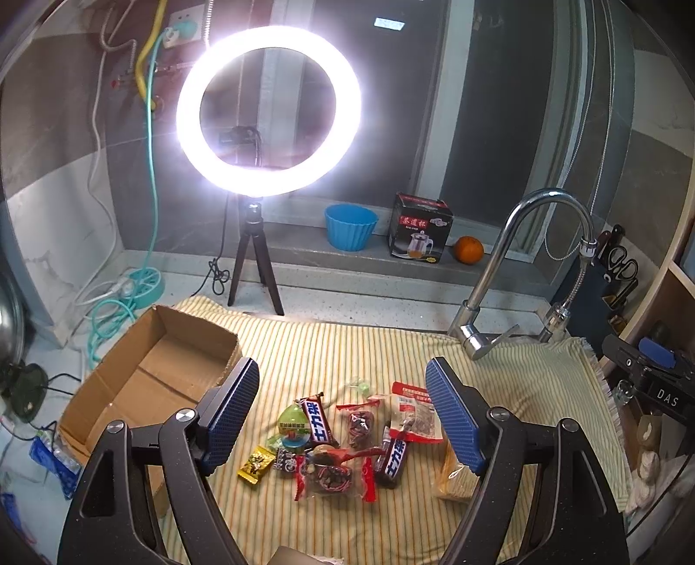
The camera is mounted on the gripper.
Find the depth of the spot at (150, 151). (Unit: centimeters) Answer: 28.9cm.
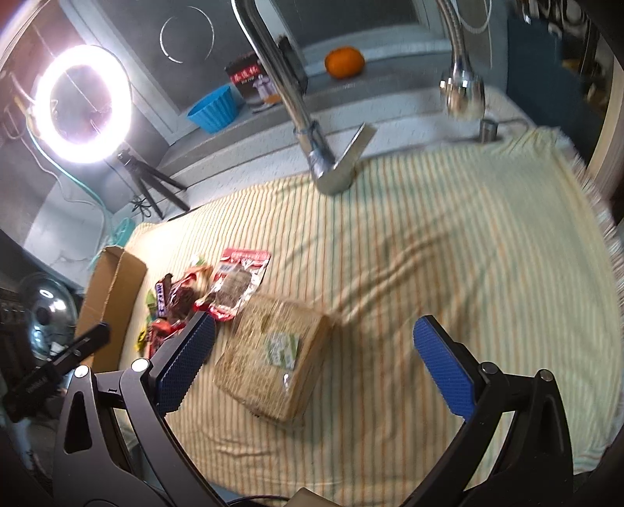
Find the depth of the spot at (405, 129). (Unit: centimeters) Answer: 36.2cm.
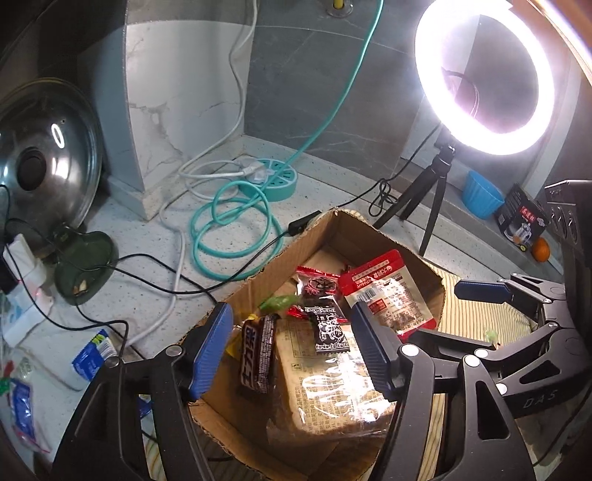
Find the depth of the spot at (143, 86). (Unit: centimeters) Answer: 20.4cm.
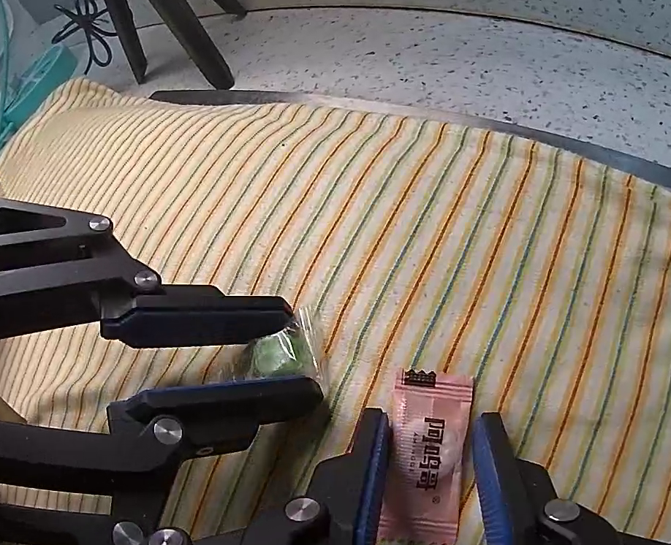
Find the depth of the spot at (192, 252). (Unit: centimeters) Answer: 17.8cm.
